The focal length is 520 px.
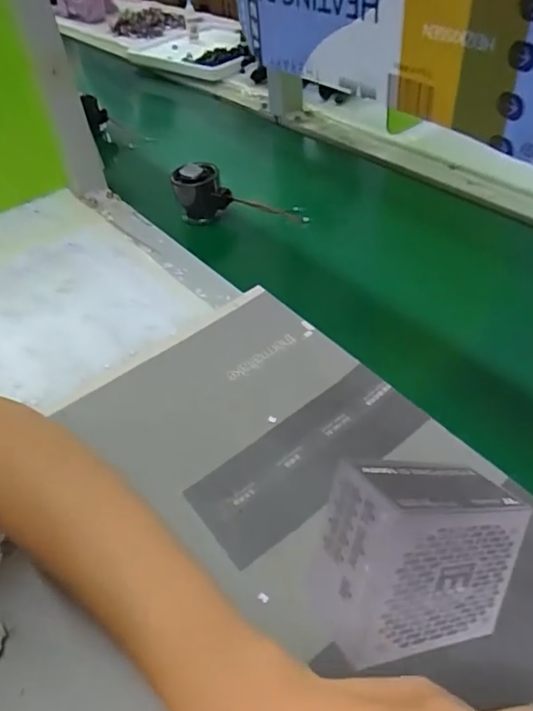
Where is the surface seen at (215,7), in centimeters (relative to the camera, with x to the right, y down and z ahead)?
(-13.3, -90.0, 135.6)

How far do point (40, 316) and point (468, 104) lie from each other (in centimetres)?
41.7

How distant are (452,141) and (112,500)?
2.019ft

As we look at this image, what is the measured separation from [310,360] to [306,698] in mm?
273

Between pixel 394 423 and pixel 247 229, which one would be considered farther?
pixel 247 229

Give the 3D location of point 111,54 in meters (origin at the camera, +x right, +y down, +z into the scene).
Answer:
(-0.353, -0.686, 1.196)

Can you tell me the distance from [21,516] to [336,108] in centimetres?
78.1

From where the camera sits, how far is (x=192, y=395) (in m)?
0.48

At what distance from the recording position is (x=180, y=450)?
0.49 m

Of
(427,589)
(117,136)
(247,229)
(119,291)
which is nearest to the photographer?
(427,589)

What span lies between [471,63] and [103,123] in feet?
2.75

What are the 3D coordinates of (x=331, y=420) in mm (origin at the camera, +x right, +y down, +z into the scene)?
(47, 48, 384)

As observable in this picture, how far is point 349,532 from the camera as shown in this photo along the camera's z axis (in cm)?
32.6

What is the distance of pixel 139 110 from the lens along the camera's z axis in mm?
1202

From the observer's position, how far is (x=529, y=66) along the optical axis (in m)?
0.17

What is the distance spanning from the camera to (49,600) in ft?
1.03

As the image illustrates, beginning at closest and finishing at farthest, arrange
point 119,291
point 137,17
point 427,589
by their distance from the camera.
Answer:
point 427,589 < point 119,291 < point 137,17

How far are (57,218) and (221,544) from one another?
0.51 metres

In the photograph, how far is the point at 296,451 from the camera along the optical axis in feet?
1.22

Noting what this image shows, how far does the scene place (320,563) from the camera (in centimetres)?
31.4

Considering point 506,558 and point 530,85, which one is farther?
point 506,558

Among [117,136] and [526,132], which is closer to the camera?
[526,132]

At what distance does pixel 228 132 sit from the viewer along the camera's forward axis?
101.6cm
